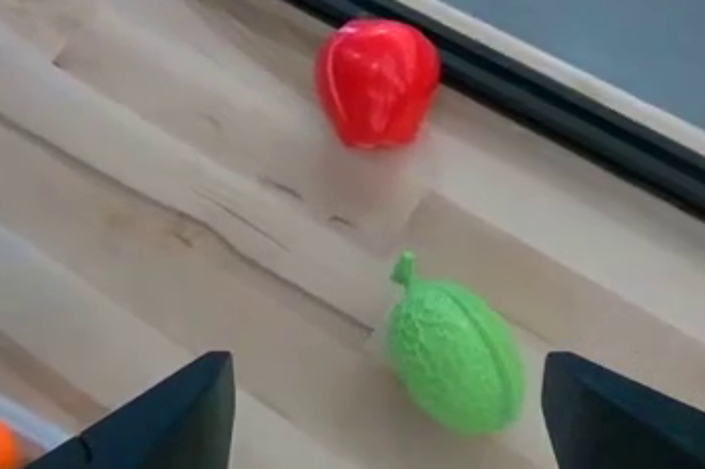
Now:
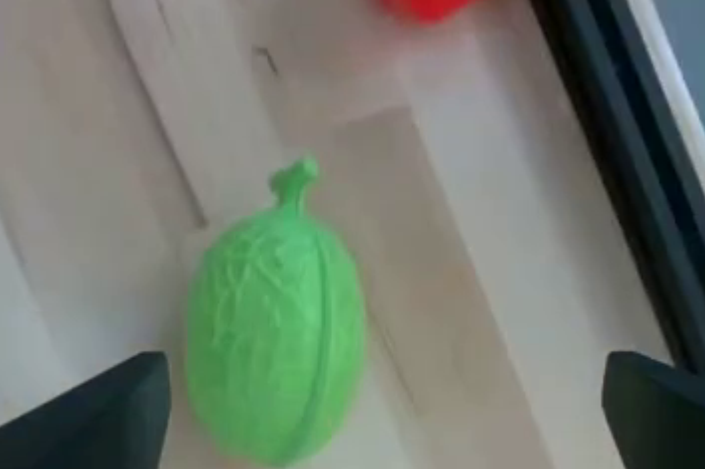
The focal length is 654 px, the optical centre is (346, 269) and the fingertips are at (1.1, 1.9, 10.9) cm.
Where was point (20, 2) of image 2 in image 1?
[196, 285]
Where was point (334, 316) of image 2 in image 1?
[477, 316]
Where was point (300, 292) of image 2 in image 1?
[451, 316]
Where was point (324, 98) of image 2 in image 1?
[384, 219]
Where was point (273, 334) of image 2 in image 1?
[453, 346]
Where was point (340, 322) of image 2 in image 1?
[482, 317]
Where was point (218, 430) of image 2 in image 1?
[459, 423]
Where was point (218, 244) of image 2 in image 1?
[392, 325]
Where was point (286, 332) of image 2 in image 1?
[459, 340]
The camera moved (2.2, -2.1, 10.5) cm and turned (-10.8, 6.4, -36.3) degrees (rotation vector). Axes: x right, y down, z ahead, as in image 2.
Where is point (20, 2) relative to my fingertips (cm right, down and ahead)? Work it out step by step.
Same point in image 1: (196, 285)
Lens distortion: small
Corrected for the turn = (196, 285) rotated by (10.8, -6.4, 36.3) degrees = (177, 46)
Disparity in x = 177 - 20 = 157 px
Pixels from centre = 177 - 346 = -169 px
Depth = (focal length * move right - pixels from centre * move ahead) / disparity = (654 * 2.2 - (-169) * 10.5) / 157 = (1438.8 - (-1774.5)) / 157 = 3213.3 / 157 = 20.5 cm
Right of the camera ~ -10.4 cm
Down from the camera ~ -8.4 cm
Offset = (right, down, depth) - fingertips = (-10.4, -8.4, 20.5) - (1.1, 1.9, 10.9) = (-11.5, -10.3, 9.6) cm
If I closed now, would that point be between the fingertips? no
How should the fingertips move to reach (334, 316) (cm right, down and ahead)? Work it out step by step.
Same point in image 1: (477, 316)
Lens distortion: small
Corrected for the turn = (477, 316) rotated by (10.8, -6.4, 36.3) degrees = (392, 246)
Disparity in y = 246 - 316 = -70 px
Pixels from centre = 246 - 269 = -23 px
Depth = (focal length * move down - pixels from centre * move ahead) / disparity = (654 * (-2.1) - (-23) * 10.5) / (-70) = (-1373.4 - (-241.5)) / (-70) = -1131.9 / (-70) = 16.2 cm
Right of the camera = (x - centre x) * depth / focal length = (334 - 346) * 16.2 / 654 = -0.3 cm
Down from the camera = (y - centre y) * depth / focal length = (316 - 269) * 16.2 / 654 = 1.2 cm
Offset = (right, down, depth) - fingertips = (-0.3, 1.2, 16.2) - (1.1, 1.9, 10.9) = (-1.4, -0.7, 5.3) cm
If I closed now, would that point be between the fingertips? no
